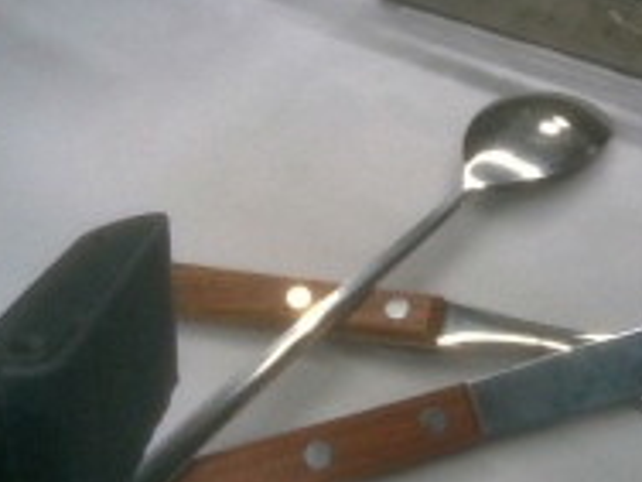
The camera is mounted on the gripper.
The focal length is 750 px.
**Let me know the depth of the surface at (121, 418). Tell me briefly.**
Estimated at 3.2 in.

**Check whether the surface at (39, 25) lies at a greater depth than the surface at (332, 295). Return a boolean.**
true

**Looking at this photo, is the surface at (640, 176) or the surface at (616, 422) farther from where the picture was taken? Tell me briefly.**
The surface at (640, 176), by depth.

**How far does the surface at (210, 408) lie from the point of view of this shot? Answer in a sentence.**
That's 7.0 in.

**distance camera the surface at (496, 350)
Tell me briefly.**
About 7.1 in from the camera.

